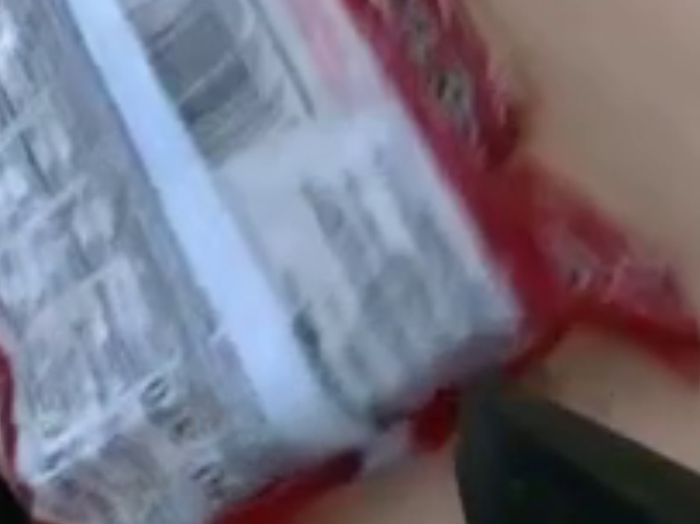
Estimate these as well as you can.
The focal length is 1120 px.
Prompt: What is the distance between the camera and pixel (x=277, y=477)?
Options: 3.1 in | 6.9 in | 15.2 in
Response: 6.9 in

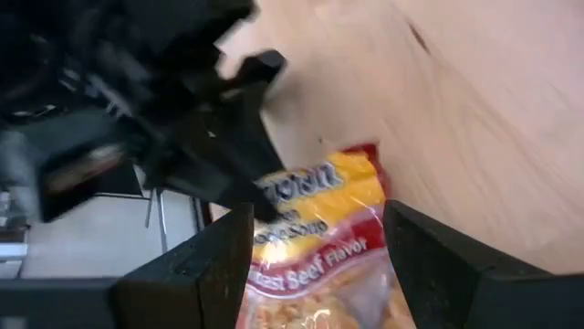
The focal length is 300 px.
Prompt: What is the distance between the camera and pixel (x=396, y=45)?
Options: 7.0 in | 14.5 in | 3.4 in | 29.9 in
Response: 7.0 in

